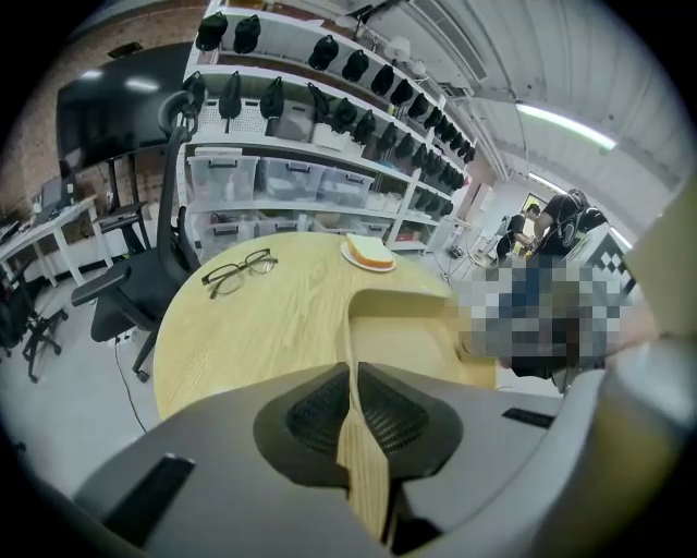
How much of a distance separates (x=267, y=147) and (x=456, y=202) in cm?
269.6

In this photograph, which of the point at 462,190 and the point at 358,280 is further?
the point at 462,190

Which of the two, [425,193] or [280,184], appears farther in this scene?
[425,193]

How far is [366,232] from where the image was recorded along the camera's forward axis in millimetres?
1682

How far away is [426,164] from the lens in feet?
4.748

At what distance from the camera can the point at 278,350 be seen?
0.626 ft

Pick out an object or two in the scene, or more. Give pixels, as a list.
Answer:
- thin wall [365,459]

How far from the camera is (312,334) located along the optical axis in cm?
22.2

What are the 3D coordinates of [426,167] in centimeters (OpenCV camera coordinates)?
(80.7, -122.6, 148.3)

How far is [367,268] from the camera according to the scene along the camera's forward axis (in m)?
0.375

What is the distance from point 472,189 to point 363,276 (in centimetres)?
468.5

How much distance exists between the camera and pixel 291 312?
0.241 m

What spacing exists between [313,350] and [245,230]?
1.187m

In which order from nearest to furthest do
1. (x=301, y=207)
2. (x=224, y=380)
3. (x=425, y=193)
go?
1. (x=224, y=380)
2. (x=301, y=207)
3. (x=425, y=193)

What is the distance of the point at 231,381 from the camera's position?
145mm

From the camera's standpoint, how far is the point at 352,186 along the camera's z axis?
1.287 meters

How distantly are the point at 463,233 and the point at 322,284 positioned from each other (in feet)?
13.005

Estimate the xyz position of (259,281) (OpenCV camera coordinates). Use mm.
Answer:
(-162, 2, 270)
